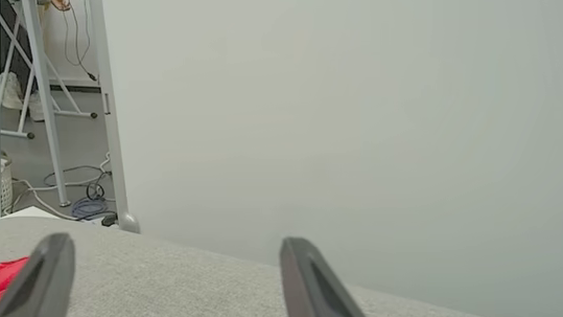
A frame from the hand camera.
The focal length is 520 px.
**distance camera the spot at pixel column 155, row 34
Roughly is fine. Answer in a sentence.**
The range from the camera to the spot at pixel column 155, row 34 is 73 cm.

**Which of the spot at pixel column 534, row 162 and the spot at pixel column 99, row 149 is at the front, depth-wise? Answer in a sentence.**
In this photo, of the spot at pixel column 534, row 162 and the spot at pixel column 99, row 149, the one closer to the camera is the spot at pixel column 534, row 162.

**the depth at the spot at pixel column 461, row 162? Roughly is fine. Answer in a sentence.**
The distance from the camera to the spot at pixel column 461, row 162 is 62 cm.

**Estimate the camera's range to the spot at pixel column 529, row 240. Roughly is fine. Answer in a sentence.**
The image puts the spot at pixel column 529, row 240 at a depth of 61 cm.

